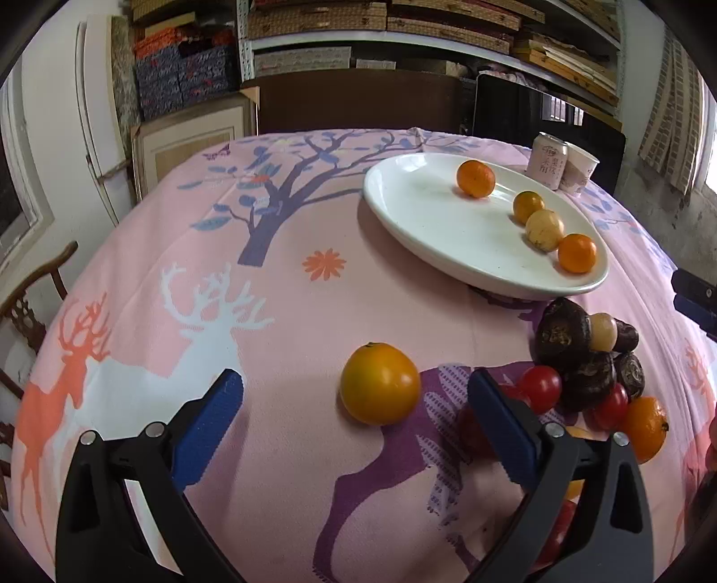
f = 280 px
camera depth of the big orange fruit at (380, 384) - 4.3 in
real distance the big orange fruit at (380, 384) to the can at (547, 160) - 17.6 in
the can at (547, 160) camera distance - 12.7 in
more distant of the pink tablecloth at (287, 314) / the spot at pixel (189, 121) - The spot at pixel (189, 121)
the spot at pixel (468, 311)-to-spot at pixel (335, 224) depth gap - 2.7 in
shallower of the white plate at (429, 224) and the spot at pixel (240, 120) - The white plate at (429, 224)
